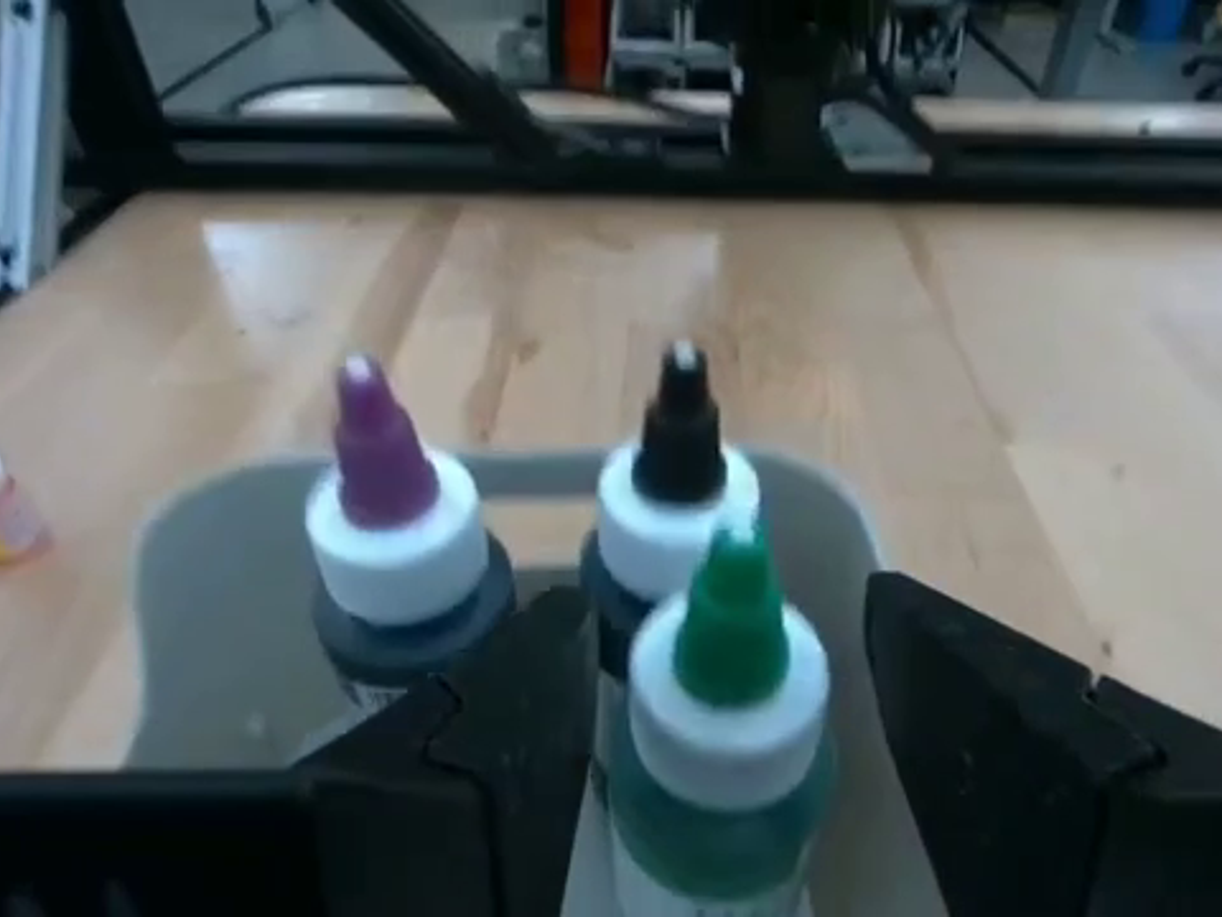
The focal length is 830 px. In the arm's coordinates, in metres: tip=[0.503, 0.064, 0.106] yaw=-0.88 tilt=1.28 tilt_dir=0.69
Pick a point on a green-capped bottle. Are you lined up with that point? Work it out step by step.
Green-capped bottle: at (721, 742)
Spot straight below the gripper: (735, 602)
Offset right in the image ≈ -0.001 m
Offset up in the image ≈ -0.014 m
Image right, in the arm's axes = (cos(yaw), sin(yaw)) = (cos(-0.88), sin(-0.88)) = (0.637, -0.771)
Image up, in the arm's axes = (-sin(yaw), cos(yaw)) = (0.771, 0.637)
Move = offset right × image right + offset up × image up = -0.001 × (0.637, -0.771) + (-0.014) × (0.771, 0.637) = (-0.011, -0.008) m
New position = tip + move = (0.503, 0.064) + (-0.011, -0.008) = (0.492, 0.056) m
Length of the move = √((-0.011)² + (-0.008)²) = 0.014 m
Lined up (within 0.02 m)? 0.014 < 0.02, so yes
